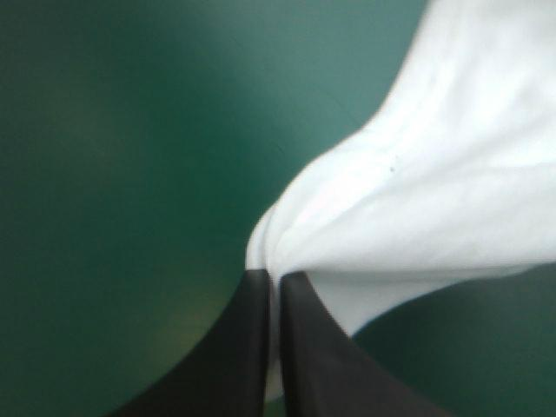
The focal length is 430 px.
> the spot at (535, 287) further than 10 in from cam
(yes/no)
no
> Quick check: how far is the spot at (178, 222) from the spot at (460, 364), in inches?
5.1 in
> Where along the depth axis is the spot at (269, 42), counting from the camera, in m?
0.187 m
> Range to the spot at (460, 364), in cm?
17.0 cm
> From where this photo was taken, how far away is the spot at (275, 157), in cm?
18.5 cm
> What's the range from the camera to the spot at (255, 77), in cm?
18.8 cm
